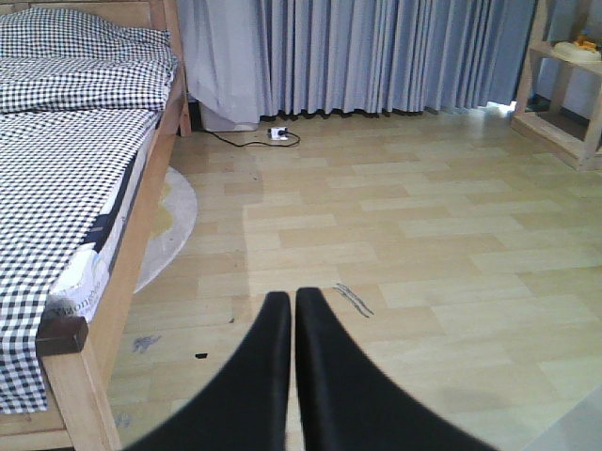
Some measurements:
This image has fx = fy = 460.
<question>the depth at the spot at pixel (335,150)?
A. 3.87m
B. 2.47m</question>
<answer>B.</answer>
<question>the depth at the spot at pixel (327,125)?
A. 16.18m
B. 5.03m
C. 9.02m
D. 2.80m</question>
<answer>D.</answer>
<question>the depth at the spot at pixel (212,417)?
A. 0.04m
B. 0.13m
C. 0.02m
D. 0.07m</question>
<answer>D.</answer>
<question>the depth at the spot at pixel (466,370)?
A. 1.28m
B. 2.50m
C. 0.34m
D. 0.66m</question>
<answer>A.</answer>
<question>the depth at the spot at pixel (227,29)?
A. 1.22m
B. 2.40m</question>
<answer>B.</answer>
